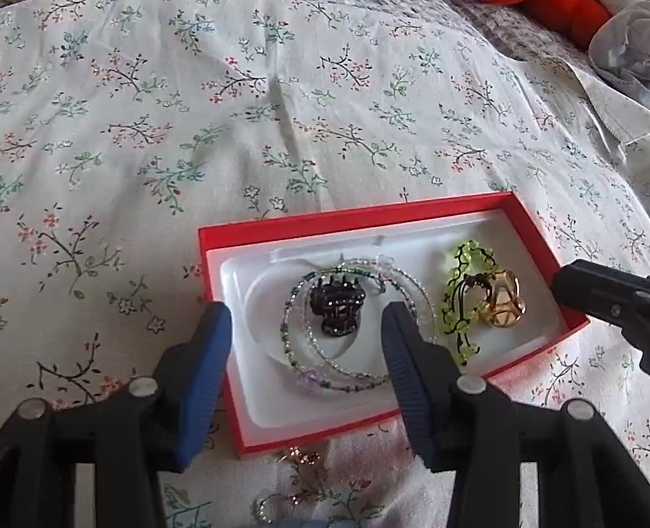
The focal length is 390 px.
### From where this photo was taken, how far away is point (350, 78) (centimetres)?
35.1

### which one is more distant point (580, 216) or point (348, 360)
point (580, 216)

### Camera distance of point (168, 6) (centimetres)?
29.7

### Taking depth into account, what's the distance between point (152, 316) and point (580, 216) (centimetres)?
35.7

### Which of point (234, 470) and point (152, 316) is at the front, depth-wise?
point (234, 470)

